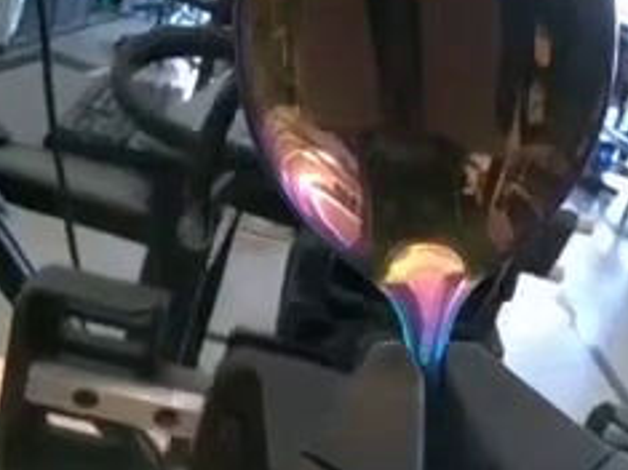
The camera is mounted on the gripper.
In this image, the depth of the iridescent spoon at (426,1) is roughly 10.9 cm.
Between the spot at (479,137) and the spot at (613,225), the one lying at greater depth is the spot at (613,225).
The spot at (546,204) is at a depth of 11.1 cm.
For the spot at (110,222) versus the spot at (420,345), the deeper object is the spot at (110,222).
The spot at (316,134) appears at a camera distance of 11.3 cm.
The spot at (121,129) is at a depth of 116.6 cm.
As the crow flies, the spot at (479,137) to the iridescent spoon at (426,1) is 1.9 cm.
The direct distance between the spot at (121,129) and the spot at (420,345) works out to 110.6 cm.
